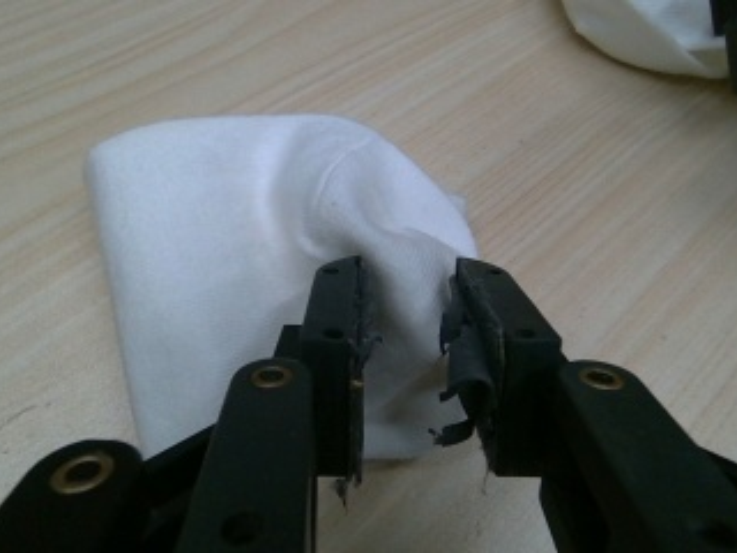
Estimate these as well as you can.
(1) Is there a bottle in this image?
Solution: No
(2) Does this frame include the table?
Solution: Yes
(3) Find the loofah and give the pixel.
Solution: This photo doesn't show any loofah.
